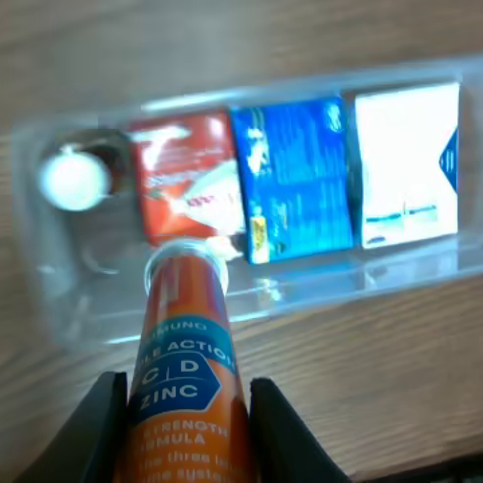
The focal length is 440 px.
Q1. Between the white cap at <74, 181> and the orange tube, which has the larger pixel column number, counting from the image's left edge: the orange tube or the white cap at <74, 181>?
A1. The orange tube.

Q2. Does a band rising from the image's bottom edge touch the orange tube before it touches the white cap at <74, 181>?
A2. Yes.

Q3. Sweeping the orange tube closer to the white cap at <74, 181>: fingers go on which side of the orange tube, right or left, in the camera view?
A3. Right.

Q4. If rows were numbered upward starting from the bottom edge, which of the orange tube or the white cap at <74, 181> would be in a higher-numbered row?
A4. The white cap.

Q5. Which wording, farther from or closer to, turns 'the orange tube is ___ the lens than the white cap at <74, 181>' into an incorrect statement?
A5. Farther from.

